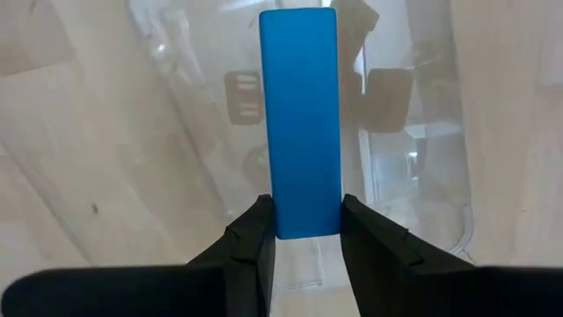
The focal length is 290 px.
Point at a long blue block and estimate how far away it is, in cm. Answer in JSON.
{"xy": [304, 119], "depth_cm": 9.2}
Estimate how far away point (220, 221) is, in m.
0.19
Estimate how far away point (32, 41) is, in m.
0.15
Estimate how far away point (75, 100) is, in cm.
16.3
